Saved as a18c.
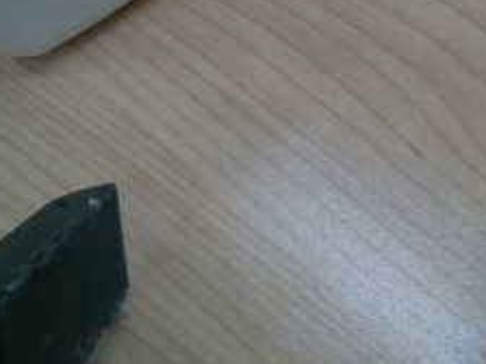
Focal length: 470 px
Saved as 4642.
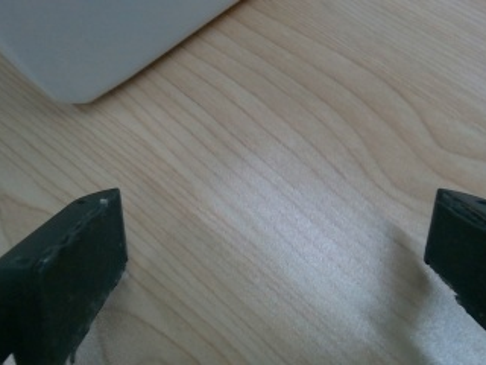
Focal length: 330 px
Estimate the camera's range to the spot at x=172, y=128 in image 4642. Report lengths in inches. 5.0 in
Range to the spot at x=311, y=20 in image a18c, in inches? 5.2 in
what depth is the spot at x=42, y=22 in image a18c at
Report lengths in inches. 4.8 in
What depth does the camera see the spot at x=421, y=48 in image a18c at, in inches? 4.9 in
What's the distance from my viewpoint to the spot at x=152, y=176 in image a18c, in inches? 4.5 in
